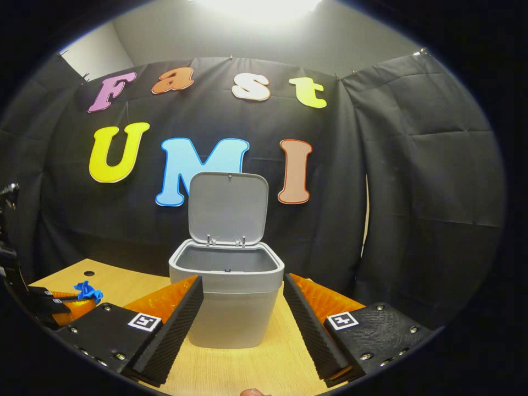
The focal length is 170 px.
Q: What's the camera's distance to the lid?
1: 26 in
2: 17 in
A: 2
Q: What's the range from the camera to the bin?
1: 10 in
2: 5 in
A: 1
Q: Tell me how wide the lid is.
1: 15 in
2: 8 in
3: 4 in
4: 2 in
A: 2
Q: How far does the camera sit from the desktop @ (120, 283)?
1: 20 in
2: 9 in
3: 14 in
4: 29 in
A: 1
